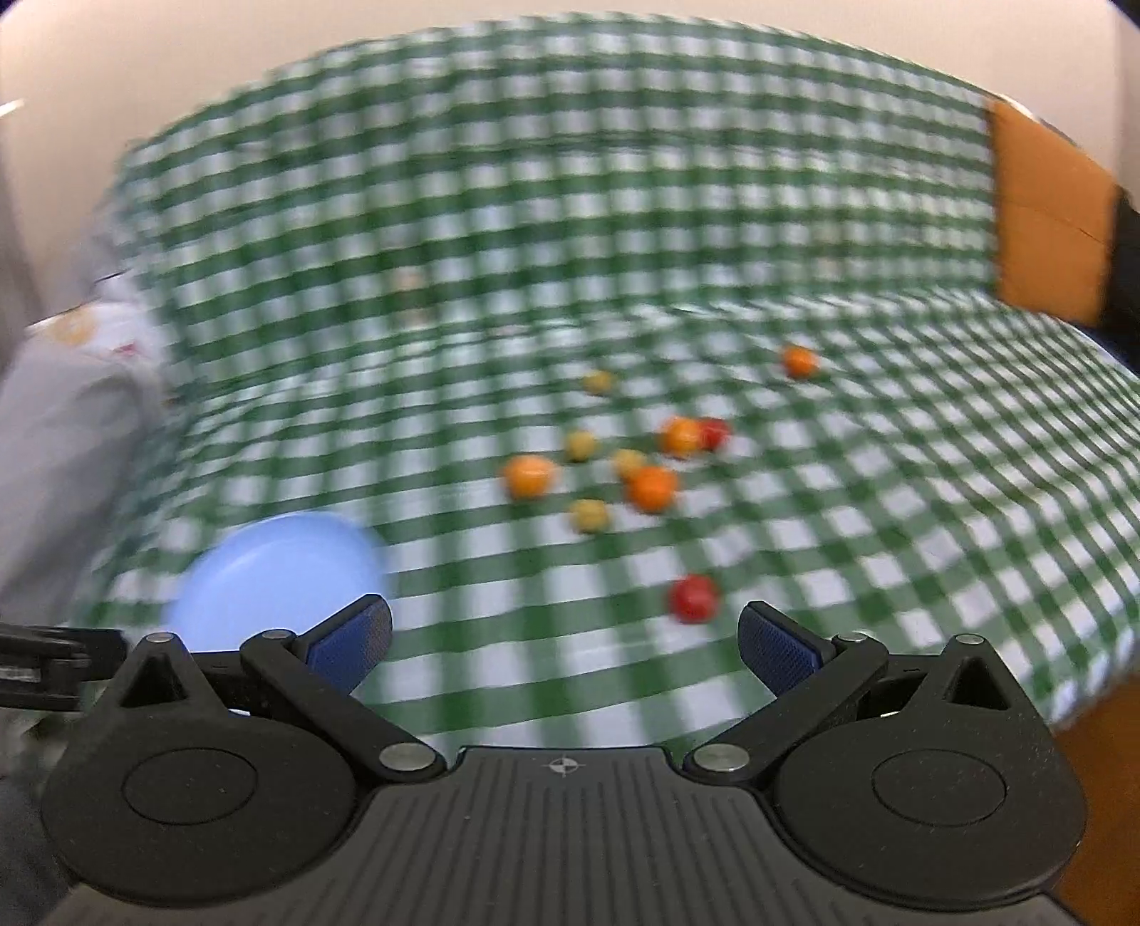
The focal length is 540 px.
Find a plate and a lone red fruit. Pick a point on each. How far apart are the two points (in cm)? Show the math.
Plate: at (275, 585), depth ≈ 37.6 cm
Lone red fruit: at (693, 599), depth ≈ 33.5 cm
Difference across the image ≈ 31.6 cm
Depth difference = 37.6 − 33.5 = 4.1 cm
Total distance = √(difference across the image² + depth difference²) = √(31.6² + 4.1²) = 31.9 cm
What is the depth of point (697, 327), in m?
0.62
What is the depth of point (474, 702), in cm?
30.3
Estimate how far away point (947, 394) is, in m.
0.52
